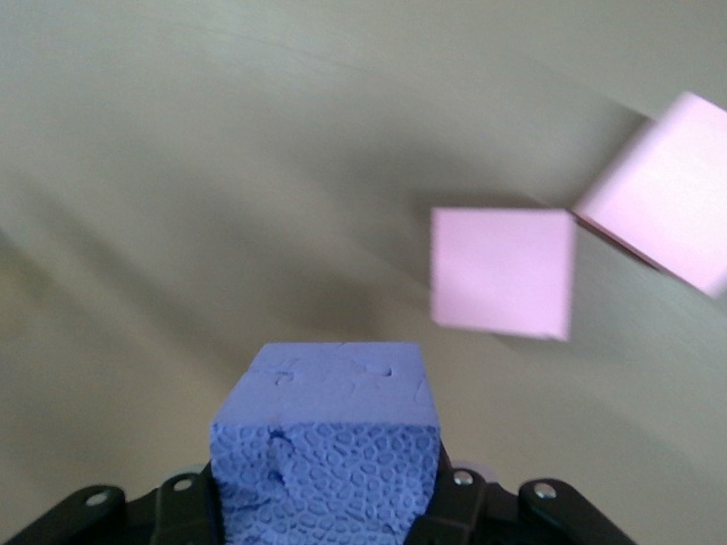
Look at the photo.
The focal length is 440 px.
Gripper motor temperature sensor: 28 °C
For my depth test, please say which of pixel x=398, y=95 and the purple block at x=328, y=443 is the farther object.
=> Pixel x=398, y=95
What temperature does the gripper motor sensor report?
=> The gripper motor sensor reports 28 °C.
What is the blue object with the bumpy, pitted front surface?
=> A foam-like block
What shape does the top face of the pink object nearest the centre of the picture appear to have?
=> It appears roughly square.
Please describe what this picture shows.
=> A black gripper holds a textured blue block above a plain greyish surface on which two pink blocks rest.
